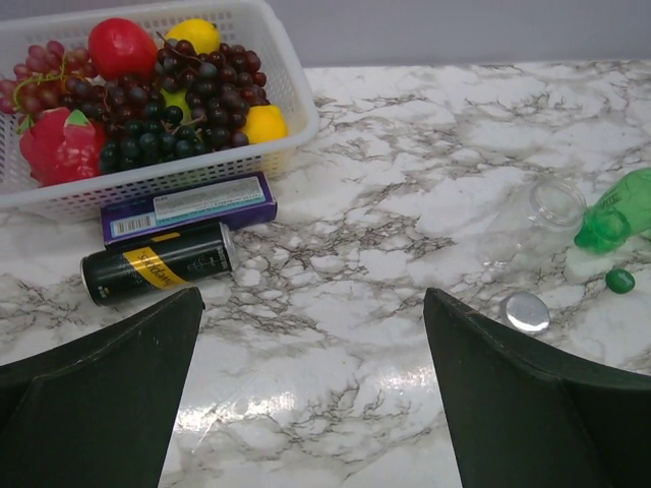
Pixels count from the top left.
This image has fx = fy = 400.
The yellow label @ (145, 261) is at a depth of 39.3 cm.
Distance from the claw tips to the purple box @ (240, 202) is estimated at 32.4 cm.
With respect to the fingers, the yellow label @ (145, 261) is located on the left.
